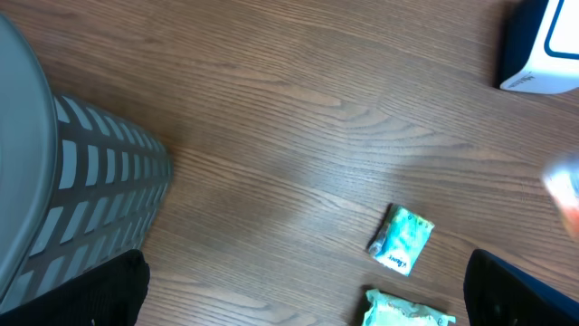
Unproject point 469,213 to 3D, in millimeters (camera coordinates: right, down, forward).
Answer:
(237, 66, 389)

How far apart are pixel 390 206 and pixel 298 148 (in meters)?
0.143

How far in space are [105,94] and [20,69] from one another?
28.8 centimetres

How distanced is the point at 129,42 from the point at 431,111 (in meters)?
0.410

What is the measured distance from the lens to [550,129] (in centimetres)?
39.4

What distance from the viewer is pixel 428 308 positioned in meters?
0.370

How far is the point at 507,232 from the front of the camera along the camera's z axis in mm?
389

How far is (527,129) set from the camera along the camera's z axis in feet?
1.289

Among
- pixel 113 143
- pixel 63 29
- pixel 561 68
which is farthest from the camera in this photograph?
pixel 63 29

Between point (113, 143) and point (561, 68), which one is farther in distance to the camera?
point (561, 68)

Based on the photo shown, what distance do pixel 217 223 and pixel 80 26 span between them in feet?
1.037

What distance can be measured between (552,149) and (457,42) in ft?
0.637

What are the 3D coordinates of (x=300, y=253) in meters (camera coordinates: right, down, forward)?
(0.013, 0.116, 0.383)

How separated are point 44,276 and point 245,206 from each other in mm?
230

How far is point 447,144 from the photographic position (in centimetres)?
39.0

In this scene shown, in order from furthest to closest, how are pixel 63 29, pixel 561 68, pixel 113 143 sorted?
pixel 63 29, pixel 561 68, pixel 113 143

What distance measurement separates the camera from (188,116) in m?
0.384

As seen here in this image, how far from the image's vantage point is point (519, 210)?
39.0 centimetres

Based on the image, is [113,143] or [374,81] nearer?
[113,143]

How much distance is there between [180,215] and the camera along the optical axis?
382 millimetres

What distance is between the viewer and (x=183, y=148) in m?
0.383

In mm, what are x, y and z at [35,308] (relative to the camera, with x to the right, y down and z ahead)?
(-53, 30, 60)
